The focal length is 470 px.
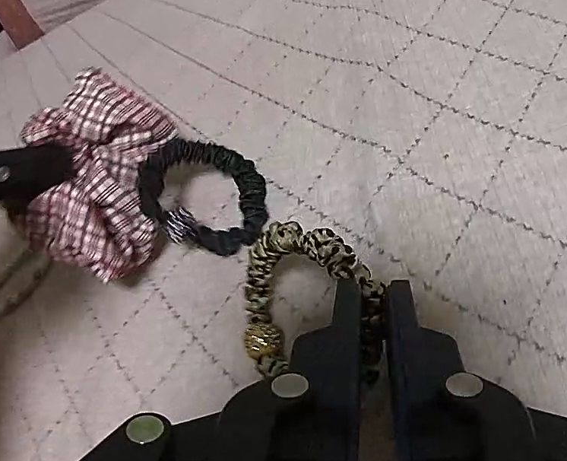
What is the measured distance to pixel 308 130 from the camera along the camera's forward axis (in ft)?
0.667

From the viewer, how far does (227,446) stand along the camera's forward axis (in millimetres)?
69

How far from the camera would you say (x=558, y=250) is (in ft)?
0.420

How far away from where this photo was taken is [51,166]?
0.170m

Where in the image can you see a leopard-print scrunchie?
[298,255]

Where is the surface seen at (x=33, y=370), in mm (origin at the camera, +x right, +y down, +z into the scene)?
(-129, 74, 207)

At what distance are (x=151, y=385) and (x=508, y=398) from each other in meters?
0.140

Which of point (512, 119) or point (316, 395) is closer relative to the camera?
point (316, 395)

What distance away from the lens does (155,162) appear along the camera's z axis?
189 mm

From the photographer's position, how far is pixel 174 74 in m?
0.282

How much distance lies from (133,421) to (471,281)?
107 millimetres

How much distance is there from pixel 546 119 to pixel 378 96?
0.074m

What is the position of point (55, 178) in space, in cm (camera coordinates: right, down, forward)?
(-9.2, -1.8, 17.1)

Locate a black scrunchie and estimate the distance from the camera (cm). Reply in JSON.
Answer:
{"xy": [207, 195], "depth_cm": 21.2}

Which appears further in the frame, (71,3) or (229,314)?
(71,3)

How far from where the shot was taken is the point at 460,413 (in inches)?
2.84

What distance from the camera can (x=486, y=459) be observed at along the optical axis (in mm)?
59

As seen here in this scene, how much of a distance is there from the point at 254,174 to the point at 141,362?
0.094 metres

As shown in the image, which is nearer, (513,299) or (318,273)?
(513,299)
